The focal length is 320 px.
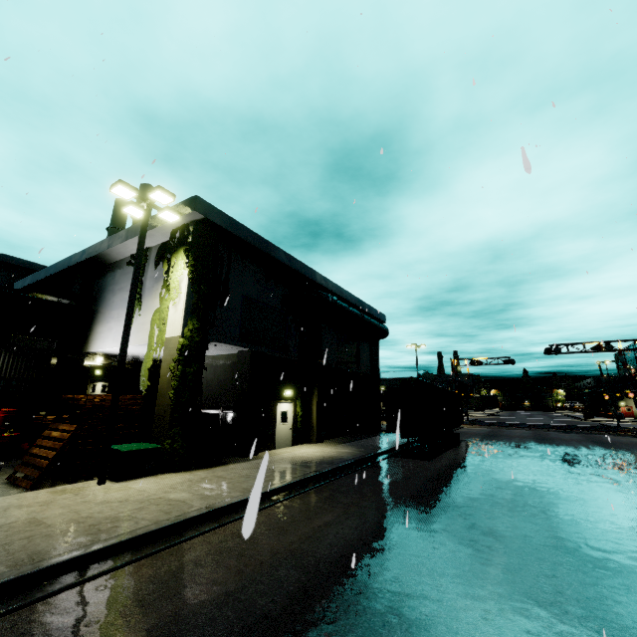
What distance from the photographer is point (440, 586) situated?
5109 millimetres

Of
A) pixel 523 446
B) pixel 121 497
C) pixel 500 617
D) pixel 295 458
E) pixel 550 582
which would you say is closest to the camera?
pixel 500 617

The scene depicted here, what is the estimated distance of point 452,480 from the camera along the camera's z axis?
12062 mm

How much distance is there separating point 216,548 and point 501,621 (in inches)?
194

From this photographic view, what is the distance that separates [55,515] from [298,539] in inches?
218

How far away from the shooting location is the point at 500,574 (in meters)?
5.49

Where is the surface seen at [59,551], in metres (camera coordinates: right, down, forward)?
(-4.47, 4.03, 5.50)

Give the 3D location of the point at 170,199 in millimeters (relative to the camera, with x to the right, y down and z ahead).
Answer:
(-5453, -4388, 11750)

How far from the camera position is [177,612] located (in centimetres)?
440

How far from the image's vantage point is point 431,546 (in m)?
6.50

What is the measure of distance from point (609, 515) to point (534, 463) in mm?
7950

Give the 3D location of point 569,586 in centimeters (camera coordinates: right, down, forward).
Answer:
(408, 435, 517)

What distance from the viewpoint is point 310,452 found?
16266 millimetres

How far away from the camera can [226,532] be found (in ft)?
23.1

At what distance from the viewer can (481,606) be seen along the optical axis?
15.2 feet

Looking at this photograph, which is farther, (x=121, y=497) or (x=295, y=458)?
(x=295, y=458)

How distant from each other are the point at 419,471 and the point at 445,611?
9633mm

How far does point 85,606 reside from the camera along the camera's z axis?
4.49 meters

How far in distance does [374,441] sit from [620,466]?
40.2 ft

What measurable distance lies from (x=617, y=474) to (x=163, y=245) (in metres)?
22.7

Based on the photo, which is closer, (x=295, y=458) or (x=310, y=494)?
(x=310, y=494)

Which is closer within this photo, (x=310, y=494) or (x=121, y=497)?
(x=121, y=497)

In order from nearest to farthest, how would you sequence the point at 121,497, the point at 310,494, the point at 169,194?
1. the point at 121,497
2. the point at 310,494
3. the point at 169,194
